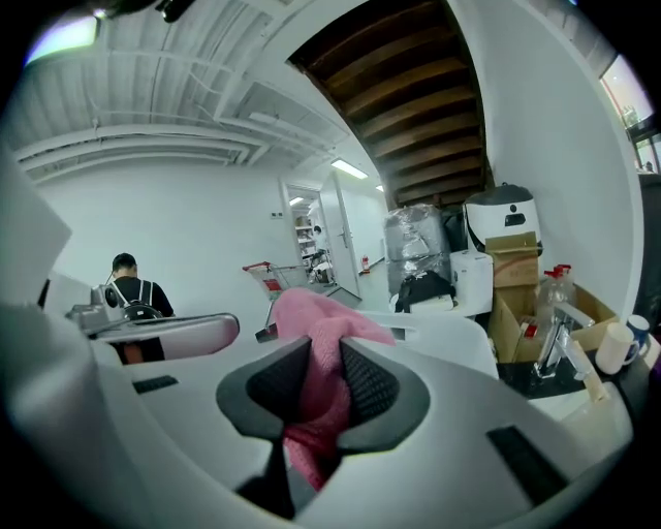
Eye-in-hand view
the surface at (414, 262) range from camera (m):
1.181
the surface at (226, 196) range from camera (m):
1.592
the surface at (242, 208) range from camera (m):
1.737
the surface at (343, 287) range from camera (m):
2.879
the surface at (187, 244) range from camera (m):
1.260
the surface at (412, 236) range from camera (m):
1.161
